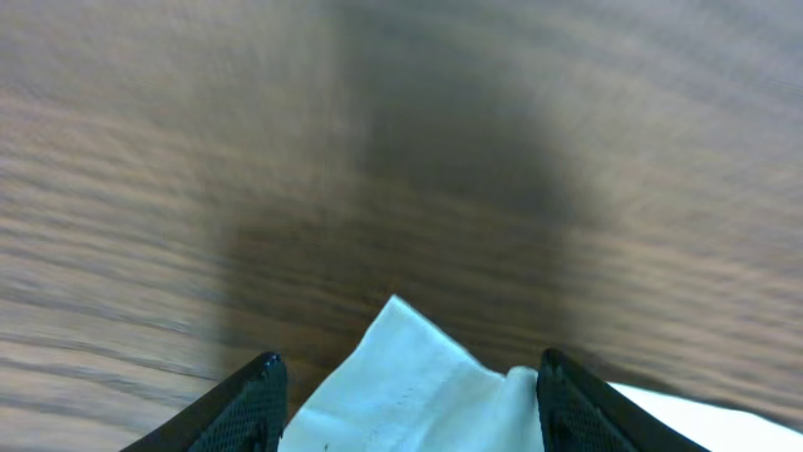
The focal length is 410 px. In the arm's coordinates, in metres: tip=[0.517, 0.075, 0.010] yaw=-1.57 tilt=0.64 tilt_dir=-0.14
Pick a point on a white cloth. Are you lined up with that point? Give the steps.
White cloth: at (410, 397)
Where the gripper would land if it went straight down: (395, 361)
Gap right in the picture ≈ 0.004 m
Gap up in the picture ≈ -0.010 m
Picture right, in the arm's axes = (cos(yaw), sin(yaw)) = (cos(-1.57), sin(-1.57)) = (0.001, -1.000)
Picture up, in the arm's axes = (-sin(yaw), cos(yaw)) = (1.000, 0.001)
Move = gap right × picture right + gap up × picture up = 0.004 × (0.001, -1.000) + (-0.010) × (1.000, 0.001) = (-0.010, -0.004) m
Goal = tip + move = (0.517, 0.075) + (-0.010, -0.004) = (0.507, 0.071) m
Length of the move = √((-0.010)² + (-0.004)²) = 0.011 m
Lined up (within 0.02 m)? 0.011 < 0.02, so yes
